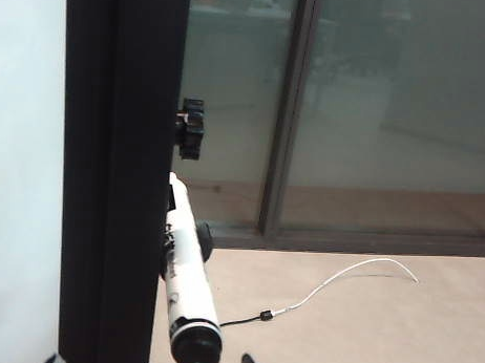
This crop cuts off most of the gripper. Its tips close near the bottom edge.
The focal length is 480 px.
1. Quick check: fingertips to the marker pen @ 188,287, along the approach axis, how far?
About 2.0 in, forward only.
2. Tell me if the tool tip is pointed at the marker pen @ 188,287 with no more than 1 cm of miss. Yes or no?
No
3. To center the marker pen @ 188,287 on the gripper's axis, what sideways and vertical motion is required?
Go 0.2 in right and 1.2 in down.
